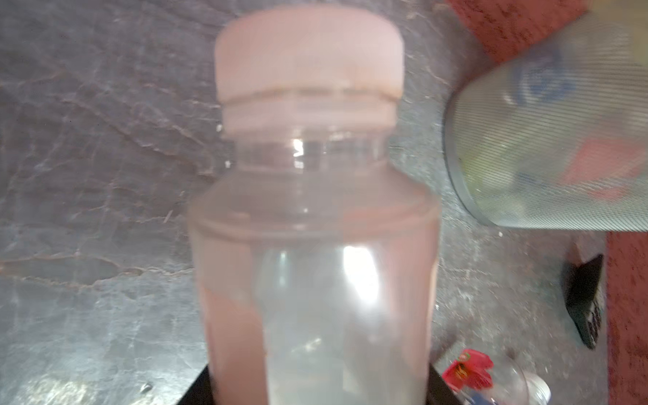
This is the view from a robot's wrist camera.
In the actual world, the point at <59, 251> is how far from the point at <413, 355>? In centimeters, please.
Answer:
20.4 cm
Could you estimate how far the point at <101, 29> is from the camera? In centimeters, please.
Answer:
16.9 cm
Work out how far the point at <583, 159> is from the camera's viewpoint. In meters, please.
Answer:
0.237 m
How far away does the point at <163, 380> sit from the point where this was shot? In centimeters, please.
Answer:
16.5 cm
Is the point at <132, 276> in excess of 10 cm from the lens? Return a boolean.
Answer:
True
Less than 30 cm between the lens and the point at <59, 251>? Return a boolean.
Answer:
True
